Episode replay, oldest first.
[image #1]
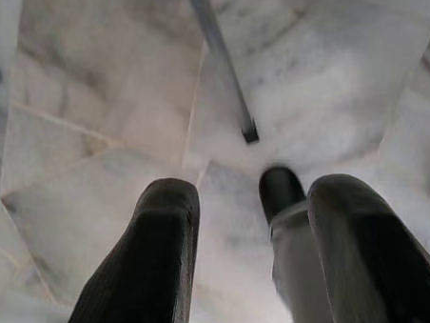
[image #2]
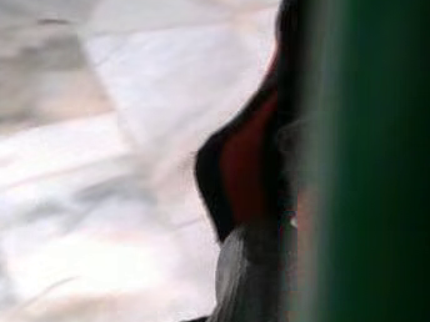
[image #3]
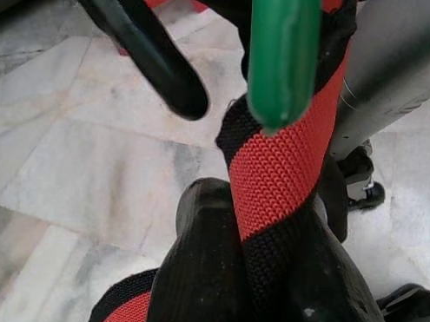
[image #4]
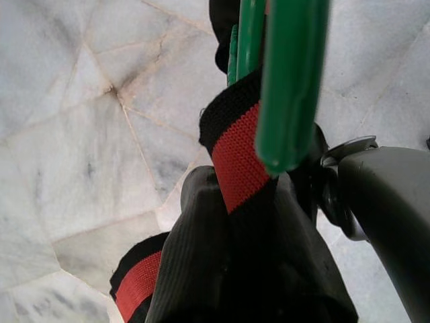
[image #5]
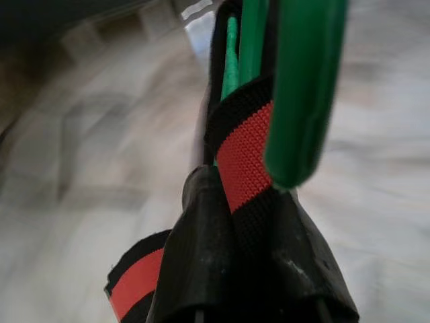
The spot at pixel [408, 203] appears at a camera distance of 76.8 centimetres.
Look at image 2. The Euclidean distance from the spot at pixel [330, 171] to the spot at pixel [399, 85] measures 1.9 centimetres.
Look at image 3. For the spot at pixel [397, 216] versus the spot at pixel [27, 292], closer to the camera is the spot at pixel [397, 216].
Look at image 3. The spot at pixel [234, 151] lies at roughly 6.2 centimetres from the camera.
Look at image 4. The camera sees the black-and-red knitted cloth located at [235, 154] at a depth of 5.7 centimetres.
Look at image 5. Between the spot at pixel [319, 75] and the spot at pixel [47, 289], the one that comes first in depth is the spot at pixel [319, 75].
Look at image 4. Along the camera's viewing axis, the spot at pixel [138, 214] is 69.5 centimetres out.
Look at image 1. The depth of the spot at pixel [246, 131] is 60.3 centimetres.
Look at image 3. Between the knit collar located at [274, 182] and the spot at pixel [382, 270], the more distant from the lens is the spot at pixel [382, 270].
